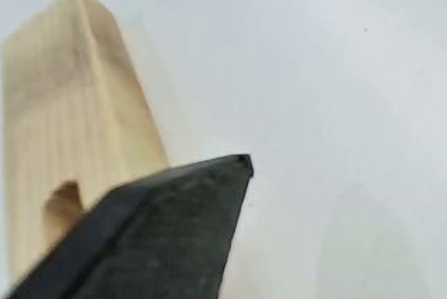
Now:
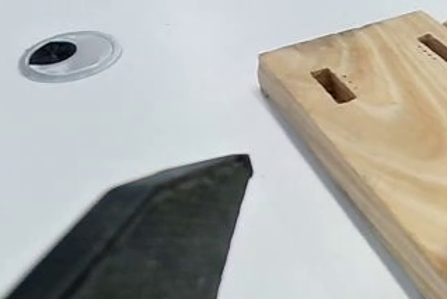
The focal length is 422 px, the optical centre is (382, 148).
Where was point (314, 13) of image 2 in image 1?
out of view
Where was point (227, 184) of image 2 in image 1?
on the gripper
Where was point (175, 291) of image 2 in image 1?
on the gripper
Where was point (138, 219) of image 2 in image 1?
on the gripper
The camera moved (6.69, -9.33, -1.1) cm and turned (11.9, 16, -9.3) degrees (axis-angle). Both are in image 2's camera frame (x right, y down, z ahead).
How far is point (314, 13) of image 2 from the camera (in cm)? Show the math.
Match in image 1: out of view, so can't triangulate
Estimated depth ≈ 34.7 cm
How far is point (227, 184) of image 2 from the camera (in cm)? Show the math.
Match in image 1: it moves with the camera, so can't triangulate
Estimated depth ≈ 8.7 cm
